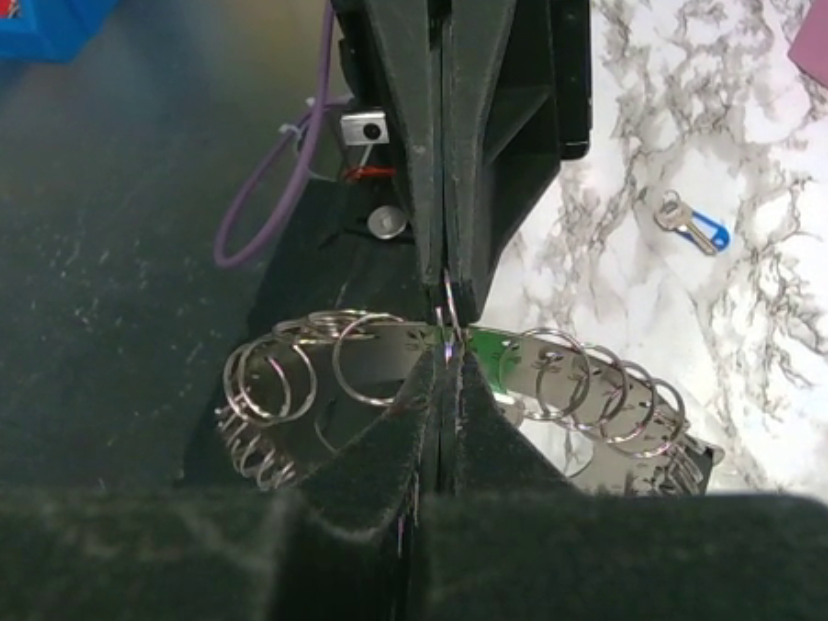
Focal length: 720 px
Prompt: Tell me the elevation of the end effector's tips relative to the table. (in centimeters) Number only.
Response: 28.4

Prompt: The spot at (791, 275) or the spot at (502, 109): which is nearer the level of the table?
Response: spot at (791, 275)

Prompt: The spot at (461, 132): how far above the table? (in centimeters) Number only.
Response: 30.0

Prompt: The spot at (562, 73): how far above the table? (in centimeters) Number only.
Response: 27.8

